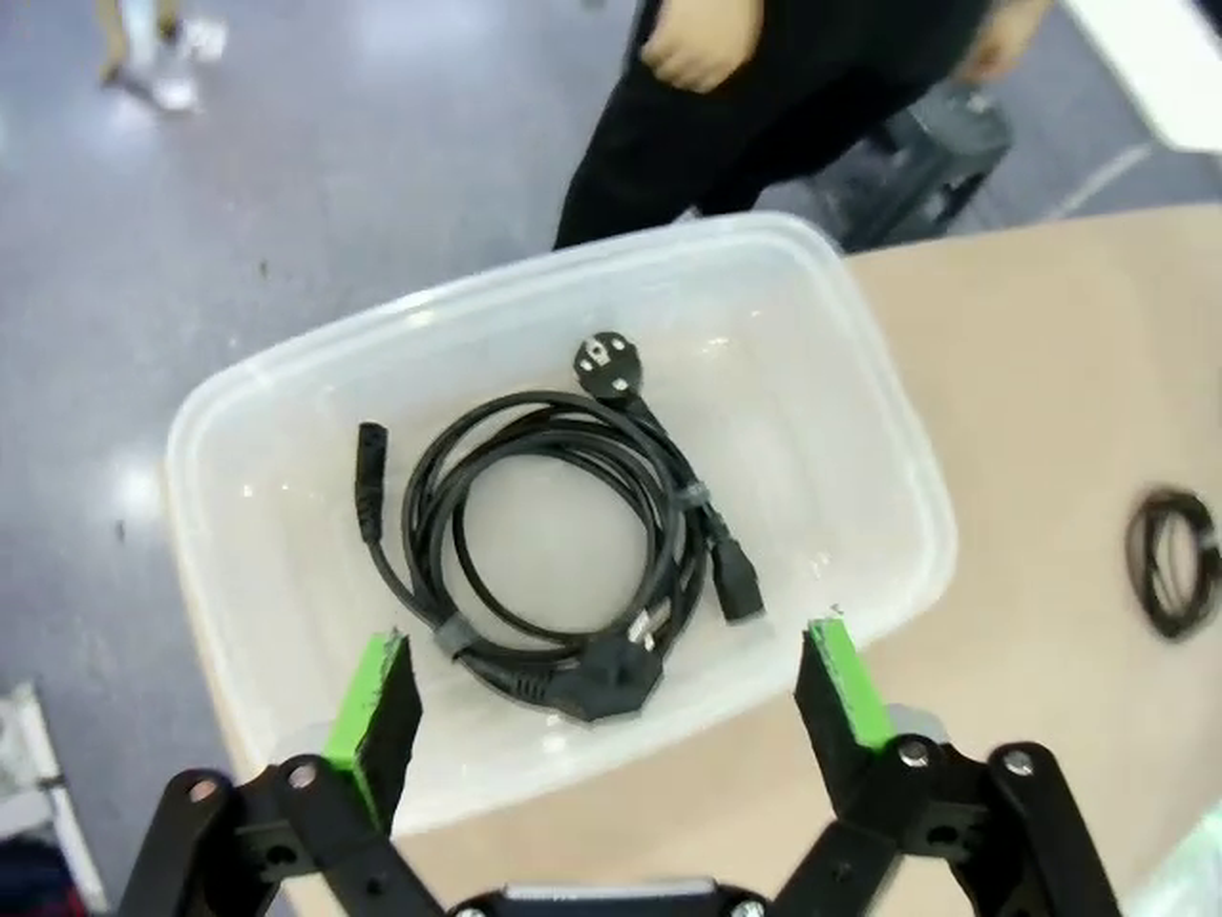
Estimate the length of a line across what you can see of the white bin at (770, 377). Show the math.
Actual size ≈ 21.7 cm
Edge pixels: (471, 280), (639, 756)
Apparent size = √((639 - 471)² + (756 - 280)²) = 505 px
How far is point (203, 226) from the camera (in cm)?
129.3
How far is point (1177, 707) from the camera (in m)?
0.432
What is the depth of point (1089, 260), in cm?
50.9
